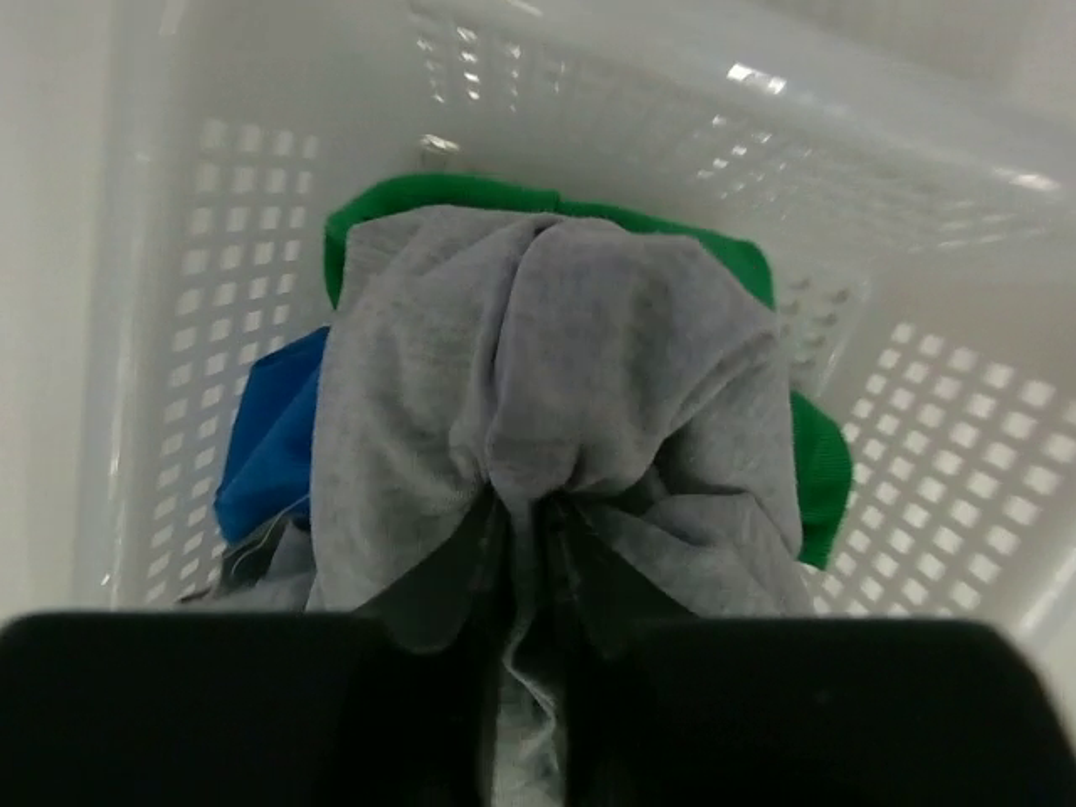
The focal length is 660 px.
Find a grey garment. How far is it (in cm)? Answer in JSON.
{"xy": [532, 357], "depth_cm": 12.2}
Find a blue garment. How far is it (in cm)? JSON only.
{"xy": [266, 466], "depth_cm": 18.6}
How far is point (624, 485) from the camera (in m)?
0.128
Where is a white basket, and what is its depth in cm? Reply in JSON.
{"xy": [905, 205], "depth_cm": 17.6}
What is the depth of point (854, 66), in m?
0.140
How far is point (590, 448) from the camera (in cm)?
12.4
